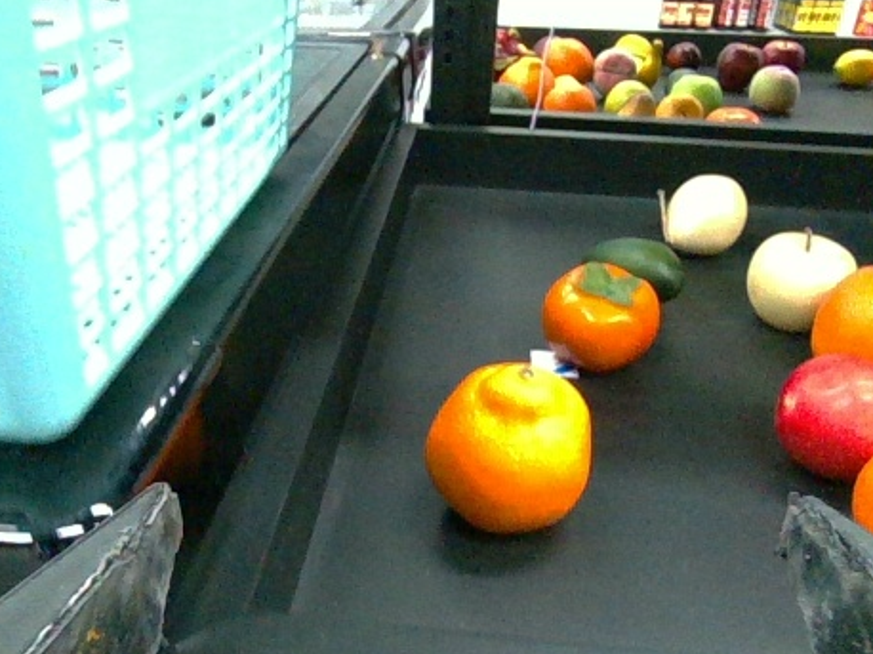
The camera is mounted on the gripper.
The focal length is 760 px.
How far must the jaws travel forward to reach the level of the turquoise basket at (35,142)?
4.6in
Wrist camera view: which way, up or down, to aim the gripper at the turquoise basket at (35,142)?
up
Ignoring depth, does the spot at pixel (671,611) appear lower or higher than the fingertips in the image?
lower
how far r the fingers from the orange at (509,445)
12.6in
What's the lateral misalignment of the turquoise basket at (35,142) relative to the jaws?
4.1in left
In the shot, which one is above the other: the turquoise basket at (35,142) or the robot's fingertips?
the turquoise basket at (35,142)
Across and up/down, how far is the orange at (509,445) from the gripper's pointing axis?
1.8in right; 7.1in down
